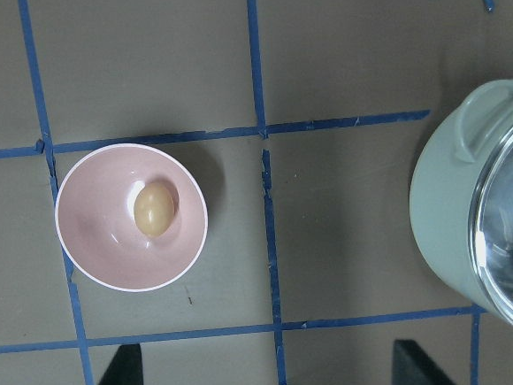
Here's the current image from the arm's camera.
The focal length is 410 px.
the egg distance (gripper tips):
291 mm
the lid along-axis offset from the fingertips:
176 mm
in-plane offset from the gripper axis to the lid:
right by 201 mm, then up by 65 mm
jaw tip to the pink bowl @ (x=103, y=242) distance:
328 mm
